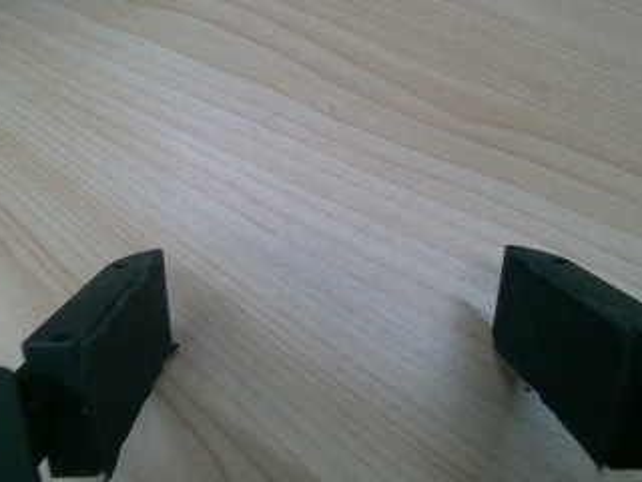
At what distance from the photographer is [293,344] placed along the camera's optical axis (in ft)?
0.34

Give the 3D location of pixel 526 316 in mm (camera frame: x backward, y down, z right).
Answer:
(-82, 14, 38)

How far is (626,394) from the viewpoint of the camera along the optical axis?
63mm

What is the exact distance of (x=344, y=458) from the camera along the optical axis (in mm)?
94

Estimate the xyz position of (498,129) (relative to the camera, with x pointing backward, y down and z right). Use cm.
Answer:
(-14.0, -3.5, 5.6)

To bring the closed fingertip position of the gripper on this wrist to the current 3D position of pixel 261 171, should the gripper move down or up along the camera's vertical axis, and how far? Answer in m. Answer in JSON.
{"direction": "up", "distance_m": 0.027}

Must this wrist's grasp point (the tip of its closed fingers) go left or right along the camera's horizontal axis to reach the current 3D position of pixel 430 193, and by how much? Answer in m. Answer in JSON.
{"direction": "right", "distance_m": 0.029}

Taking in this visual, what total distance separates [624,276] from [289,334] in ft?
0.29

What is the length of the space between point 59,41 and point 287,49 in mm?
83

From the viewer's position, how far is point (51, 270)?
0.361ft

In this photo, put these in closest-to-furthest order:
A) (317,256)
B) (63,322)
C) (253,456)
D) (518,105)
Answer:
1. (63,322)
2. (253,456)
3. (317,256)
4. (518,105)

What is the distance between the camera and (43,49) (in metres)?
0.15

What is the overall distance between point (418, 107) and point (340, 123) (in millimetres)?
27

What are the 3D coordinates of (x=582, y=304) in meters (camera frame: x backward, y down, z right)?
(-0.069, 0.010, 0.040)

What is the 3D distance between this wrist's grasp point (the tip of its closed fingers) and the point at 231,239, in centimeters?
2.8

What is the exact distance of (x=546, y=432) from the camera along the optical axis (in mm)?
99

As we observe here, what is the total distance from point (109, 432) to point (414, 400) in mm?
65

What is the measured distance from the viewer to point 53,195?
0.12 metres

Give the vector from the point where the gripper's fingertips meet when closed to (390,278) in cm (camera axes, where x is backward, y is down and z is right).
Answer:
(-0.1, 0.3, 1.5)

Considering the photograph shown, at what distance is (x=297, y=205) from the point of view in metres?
0.12

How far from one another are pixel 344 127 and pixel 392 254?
0.04m

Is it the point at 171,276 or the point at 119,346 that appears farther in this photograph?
the point at 171,276

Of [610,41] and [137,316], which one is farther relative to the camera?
[610,41]

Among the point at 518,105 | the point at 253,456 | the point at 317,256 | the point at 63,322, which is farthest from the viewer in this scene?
the point at 518,105

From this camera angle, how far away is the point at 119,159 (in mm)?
128

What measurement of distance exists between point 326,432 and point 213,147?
8.6cm
